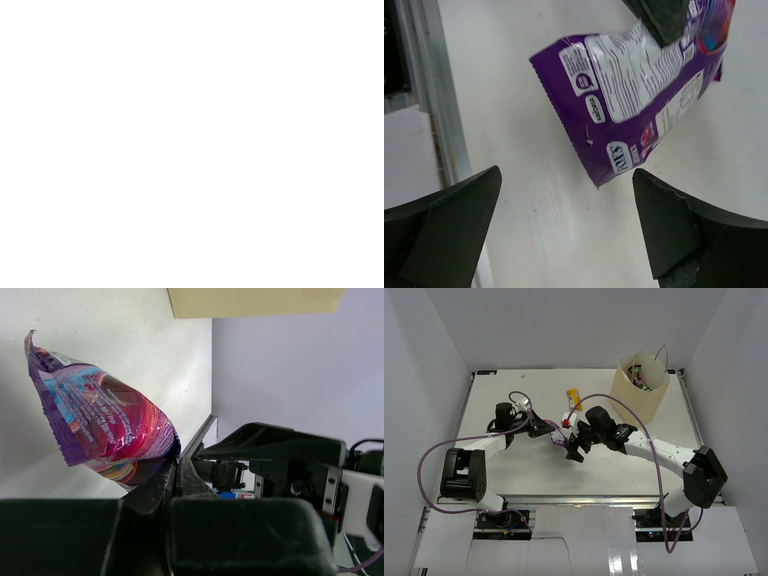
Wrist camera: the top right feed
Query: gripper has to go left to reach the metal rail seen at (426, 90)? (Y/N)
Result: Y
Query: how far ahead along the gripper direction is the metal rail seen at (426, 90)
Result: Ignoring sideways offset, the metal rail seen at (426, 90) is ahead of the fingertips along the gripper's pointing direction by 17.7 centimetres.
